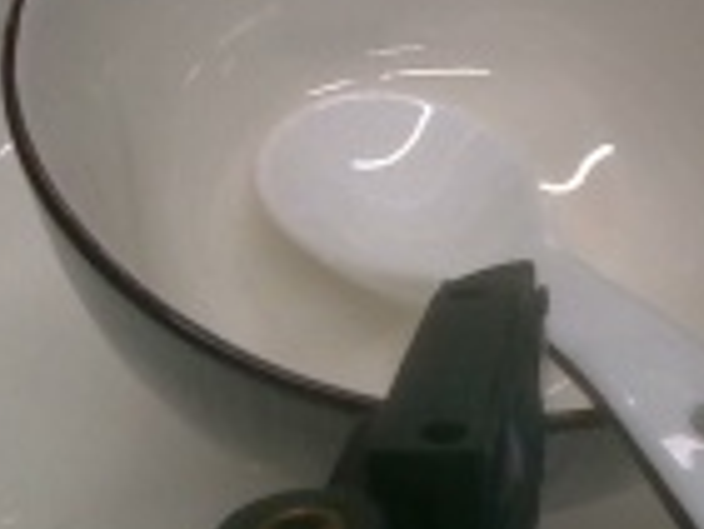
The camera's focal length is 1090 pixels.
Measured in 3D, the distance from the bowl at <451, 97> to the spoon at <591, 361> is 10 cm.
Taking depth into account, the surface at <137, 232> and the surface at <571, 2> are 8 cm apart.
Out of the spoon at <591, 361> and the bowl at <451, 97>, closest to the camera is the spoon.
